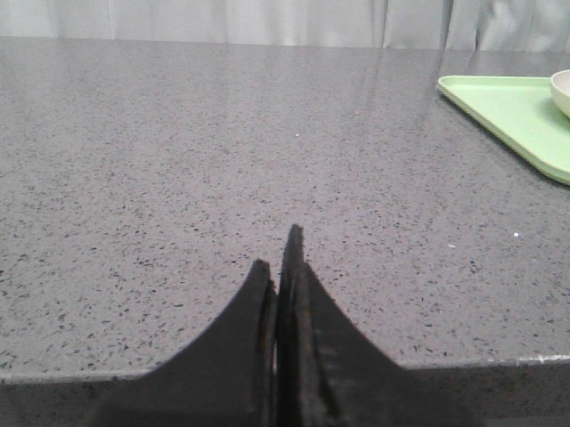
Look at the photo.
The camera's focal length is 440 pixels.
Pixel [260, 182] sits 12 in from the camera.
Pixel [555, 158] lies at a distance from pixel [132, 232] of about 13 in.
The vector from pixel [303, 122] to pixel [57, 313] has a length of 11 in.
Of pixel [546, 394] and pixel [132, 232], the shallower in depth is pixel [546, 394].
